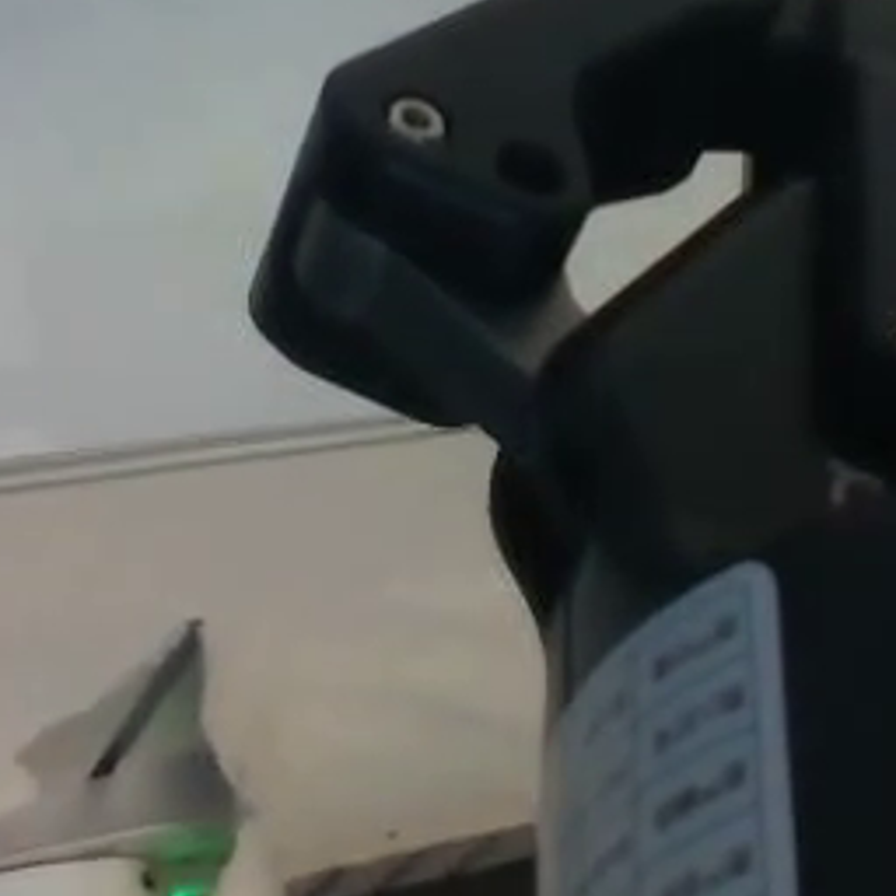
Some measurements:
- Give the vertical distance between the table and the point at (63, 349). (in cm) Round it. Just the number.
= 0
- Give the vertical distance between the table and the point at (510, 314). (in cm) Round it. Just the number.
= 9
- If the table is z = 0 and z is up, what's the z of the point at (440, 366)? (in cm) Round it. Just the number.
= 10
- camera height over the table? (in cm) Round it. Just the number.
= 15
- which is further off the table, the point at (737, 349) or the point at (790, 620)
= point at (790, 620)
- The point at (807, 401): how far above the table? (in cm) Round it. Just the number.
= 11
